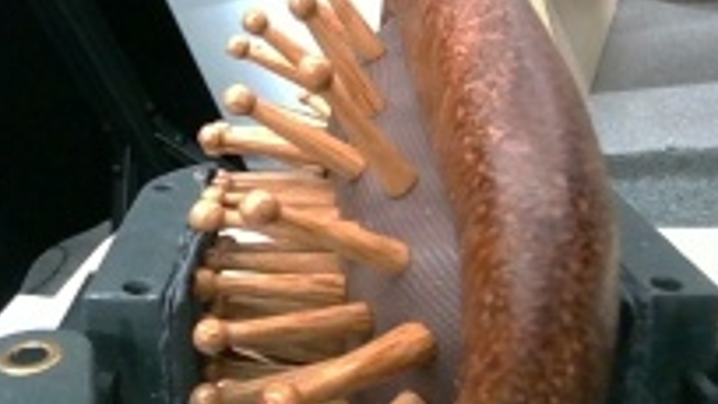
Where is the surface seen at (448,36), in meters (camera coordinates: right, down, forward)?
(0.010, -0.018, 0.083)

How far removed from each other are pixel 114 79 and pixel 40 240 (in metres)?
0.365

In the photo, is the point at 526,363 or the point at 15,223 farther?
the point at 15,223

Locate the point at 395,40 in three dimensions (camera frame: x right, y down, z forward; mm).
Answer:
(5, -22, 105)

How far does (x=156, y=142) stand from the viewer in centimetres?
147.4

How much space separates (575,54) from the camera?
150.0 centimetres

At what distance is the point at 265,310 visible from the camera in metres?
0.095

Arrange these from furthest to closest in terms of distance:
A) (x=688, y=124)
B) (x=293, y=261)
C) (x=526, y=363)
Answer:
(x=688, y=124) → (x=293, y=261) → (x=526, y=363)

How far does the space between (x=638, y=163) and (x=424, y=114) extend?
137.5 cm

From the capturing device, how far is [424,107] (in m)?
0.088

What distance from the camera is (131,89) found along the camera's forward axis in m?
1.431

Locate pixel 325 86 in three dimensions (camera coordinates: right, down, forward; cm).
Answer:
(-0.4, -1.4, 9.4)

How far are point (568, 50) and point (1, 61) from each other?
1064 mm

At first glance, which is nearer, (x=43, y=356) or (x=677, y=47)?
(x=43, y=356)

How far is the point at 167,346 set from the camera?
8.0 centimetres

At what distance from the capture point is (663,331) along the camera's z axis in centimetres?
8.3

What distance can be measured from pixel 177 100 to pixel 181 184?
1405 millimetres

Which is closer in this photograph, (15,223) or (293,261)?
(293,261)

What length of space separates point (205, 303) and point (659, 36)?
173.5cm

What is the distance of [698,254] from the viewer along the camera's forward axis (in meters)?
0.362

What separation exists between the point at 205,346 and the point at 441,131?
0.116 feet

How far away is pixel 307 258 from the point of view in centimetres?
9.8

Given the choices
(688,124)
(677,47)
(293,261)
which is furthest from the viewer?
(677,47)
